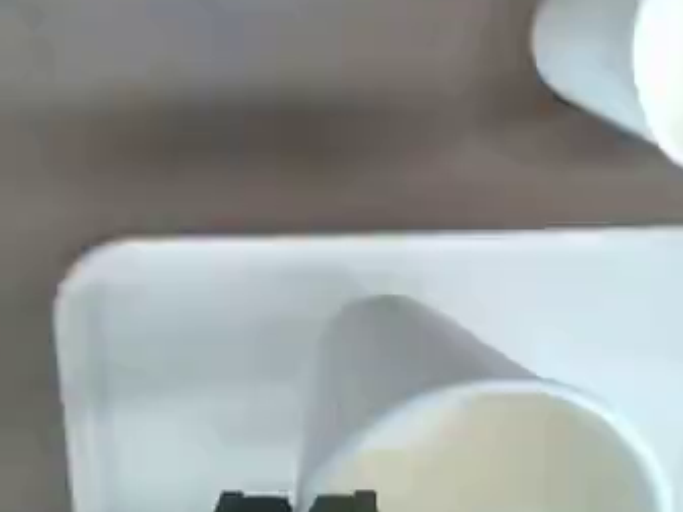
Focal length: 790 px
[request] Between the point at <131, 102> and the point at <297, 450>, what's closest to the camera?
[reply] the point at <131, 102>
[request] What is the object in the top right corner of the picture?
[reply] A white cup
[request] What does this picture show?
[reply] A blurry close view of two pale cups on a brownish surface, one of them over a white tray with rounded corners, with dark gripper tips at the bottom edge.
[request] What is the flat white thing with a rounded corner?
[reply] A white tray
[request] Any idea how far the point at <21, 474> is from the point @ <181, 338>, in centimetres?
[reply] 9.3cm
